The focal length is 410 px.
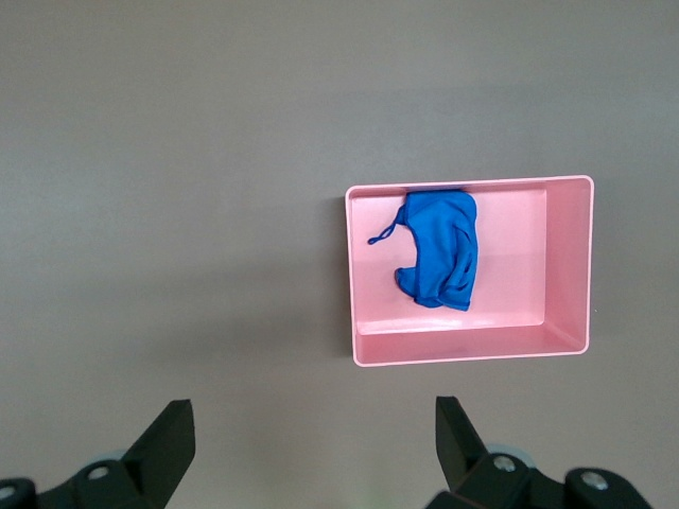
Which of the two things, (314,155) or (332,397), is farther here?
(332,397)

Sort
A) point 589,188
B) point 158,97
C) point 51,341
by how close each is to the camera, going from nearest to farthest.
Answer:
point 589,188 < point 158,97 < point 51,341

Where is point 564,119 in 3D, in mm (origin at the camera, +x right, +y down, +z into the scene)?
(333, -205, 609)

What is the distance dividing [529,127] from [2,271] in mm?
841

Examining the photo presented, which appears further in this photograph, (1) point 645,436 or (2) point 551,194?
(1) point 645,436

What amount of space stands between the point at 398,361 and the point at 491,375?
0.193 m

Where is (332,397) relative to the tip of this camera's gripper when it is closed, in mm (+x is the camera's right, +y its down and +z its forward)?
(-5, 172, 509)

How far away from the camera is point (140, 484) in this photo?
112 mm

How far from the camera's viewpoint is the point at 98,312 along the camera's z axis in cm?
64.7

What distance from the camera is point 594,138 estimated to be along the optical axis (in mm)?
613

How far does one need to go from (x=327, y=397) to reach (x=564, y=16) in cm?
67.8

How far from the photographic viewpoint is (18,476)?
689 millimetres

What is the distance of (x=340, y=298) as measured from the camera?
25.51 inches

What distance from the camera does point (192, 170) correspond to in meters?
0.615

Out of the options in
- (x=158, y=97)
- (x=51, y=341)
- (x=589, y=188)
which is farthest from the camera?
(x=51, y=341)

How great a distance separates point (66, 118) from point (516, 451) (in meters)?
0.884

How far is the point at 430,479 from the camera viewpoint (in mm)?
698

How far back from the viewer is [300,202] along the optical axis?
62.4 cm

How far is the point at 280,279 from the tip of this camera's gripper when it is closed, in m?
0.486

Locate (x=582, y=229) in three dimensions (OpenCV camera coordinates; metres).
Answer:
(0.334, -0.037, 0.565)

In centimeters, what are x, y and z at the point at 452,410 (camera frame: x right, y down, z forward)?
(3.7, 5.1, 13.5)

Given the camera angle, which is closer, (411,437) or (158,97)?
(158,97)

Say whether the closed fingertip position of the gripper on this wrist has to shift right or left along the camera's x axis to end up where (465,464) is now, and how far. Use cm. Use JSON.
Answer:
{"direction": "right", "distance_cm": 4.6}

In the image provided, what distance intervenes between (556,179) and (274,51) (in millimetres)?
437

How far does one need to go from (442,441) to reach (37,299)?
2.368 ft

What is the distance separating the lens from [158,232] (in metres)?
0.629

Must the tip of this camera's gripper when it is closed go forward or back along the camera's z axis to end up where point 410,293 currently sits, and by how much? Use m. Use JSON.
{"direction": "forward", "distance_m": 0.474}
